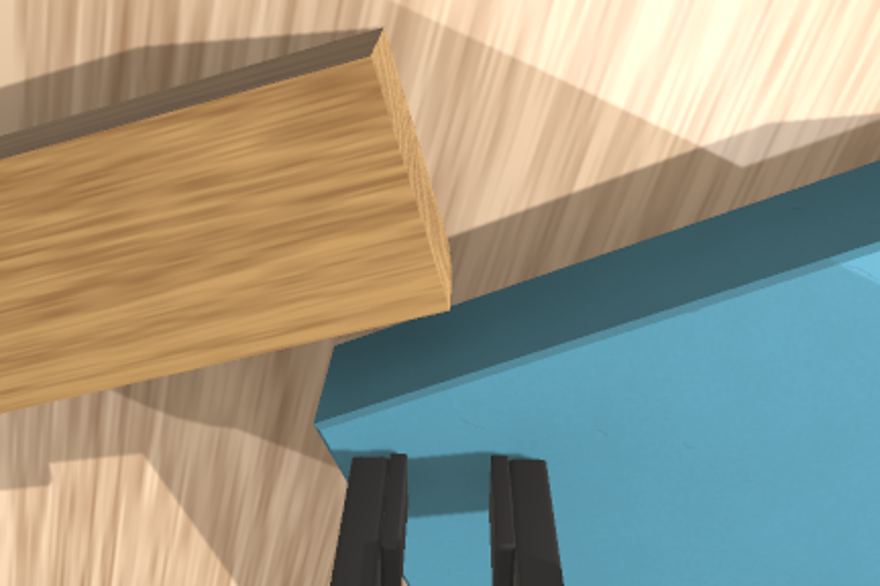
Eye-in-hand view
**How much more forward travel do the fingers need to be level with the point at (663, 145)? No need to be exact.**
Roughly 2 centimeters

**I'm the arm. In my wrist camera, how far is the block at (180, 232) above or below where I'm pointing? No need to be exact.**
Up by 3 centimeters

**The distance from the gripper fingertips to the box at (707, 430) is what? No need to be exact.**
Roughly 4 centimeters

**The block at (180, 232) is how far from the camera? No need to be exact.**
Roughly 11 centimeters

**Relative to the gripper, where exactly is the point at (860, 53): left/right, above/below, ahead/behind? No need to be exact.**
Right by 5 centimeters, up by 5 centimeters, forward by 2 centimeters

**How far does the block at (180, 232) sit to either side of the jaws? No need to be exact.**
Left by 3 centimeters

**Identify whether the end effector should move up or down in the wrist image to point at the point at (663, 145).**
Up

**In this picture, the point at (626, 176) is left of the gripper or right?**
Right

